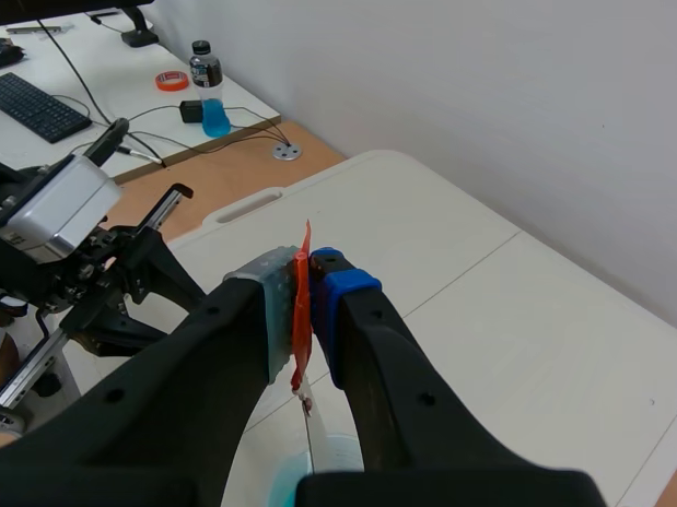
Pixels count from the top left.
The distance between the lens and the orange handle @ (301, 295) is 4.8 in.
In camera coordinates, the point at (478, 22) has a depth of 24.6 in.
The distance between the lens and the point at (349, 273) is 4.3 in.
The scene depth at the point at (251, 132) is 44.7 in.
The point at (256, 230) has a depth from the camera of 22.7 in.
Between the point at (19, 287) and the point at (131, 200), the one that lies farther from the camera is the point at (131, 200).
